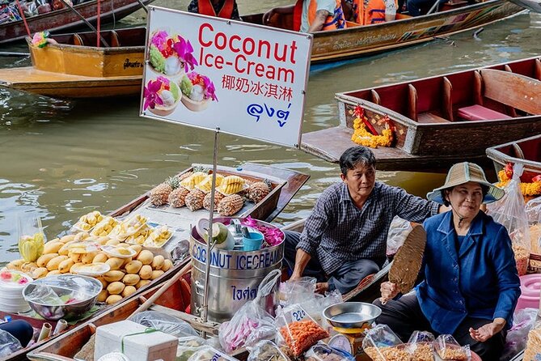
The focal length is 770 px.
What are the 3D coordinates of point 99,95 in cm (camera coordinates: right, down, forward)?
(-206, -102, 923)

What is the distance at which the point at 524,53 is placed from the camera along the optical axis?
13.0m

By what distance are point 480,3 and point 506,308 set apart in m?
10.5

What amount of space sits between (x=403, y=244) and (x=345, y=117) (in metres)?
3.49

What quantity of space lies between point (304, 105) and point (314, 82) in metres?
7.69

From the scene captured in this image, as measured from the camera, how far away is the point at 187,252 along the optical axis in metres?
4.76

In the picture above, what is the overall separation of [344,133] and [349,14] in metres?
6.01

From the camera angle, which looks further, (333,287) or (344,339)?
(333,287)

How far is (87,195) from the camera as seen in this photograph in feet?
24.0

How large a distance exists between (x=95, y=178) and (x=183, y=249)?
3258mm

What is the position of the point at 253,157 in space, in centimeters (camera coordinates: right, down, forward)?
(-19, -25, 839)

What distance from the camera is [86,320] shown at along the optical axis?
3.96 metres

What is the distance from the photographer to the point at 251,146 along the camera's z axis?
8.73 metres

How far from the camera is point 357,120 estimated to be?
262 inches

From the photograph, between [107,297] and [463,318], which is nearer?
[463,318]

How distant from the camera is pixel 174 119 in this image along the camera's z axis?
3648 millimetres

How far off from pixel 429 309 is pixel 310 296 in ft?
2.21

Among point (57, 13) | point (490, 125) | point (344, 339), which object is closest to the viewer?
point (344, 339)

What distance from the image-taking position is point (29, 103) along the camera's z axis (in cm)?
1004

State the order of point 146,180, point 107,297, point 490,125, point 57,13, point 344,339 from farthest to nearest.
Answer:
point 57,13 > point 146,180 > point 490,125 > point 107,297 > point 344,339

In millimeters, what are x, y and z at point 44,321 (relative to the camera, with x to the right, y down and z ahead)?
(-1174, 731, 3967)

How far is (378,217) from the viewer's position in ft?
14.3

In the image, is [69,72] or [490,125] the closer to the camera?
[490,125]
